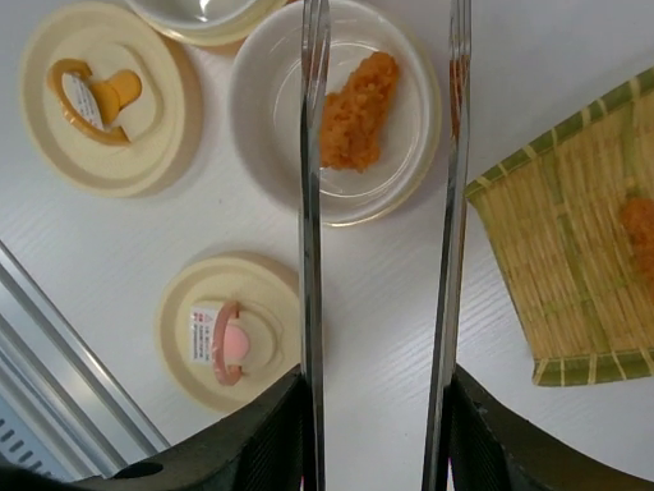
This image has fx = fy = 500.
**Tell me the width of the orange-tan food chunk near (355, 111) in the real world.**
3.3 cm

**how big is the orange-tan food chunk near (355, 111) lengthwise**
6.1 cm

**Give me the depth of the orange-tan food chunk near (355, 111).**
26.6 cm

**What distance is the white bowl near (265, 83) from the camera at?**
27.0 cm

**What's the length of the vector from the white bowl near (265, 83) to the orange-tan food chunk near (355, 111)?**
5.2 cm

